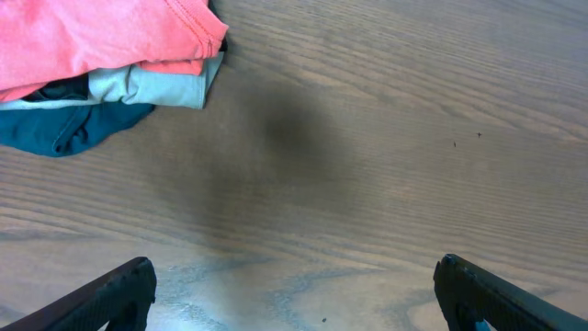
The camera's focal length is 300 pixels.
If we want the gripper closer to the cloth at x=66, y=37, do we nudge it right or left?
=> Left.
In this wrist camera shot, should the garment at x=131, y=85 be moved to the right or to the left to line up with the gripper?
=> Right.
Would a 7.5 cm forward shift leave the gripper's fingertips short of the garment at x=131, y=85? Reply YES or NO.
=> YES.
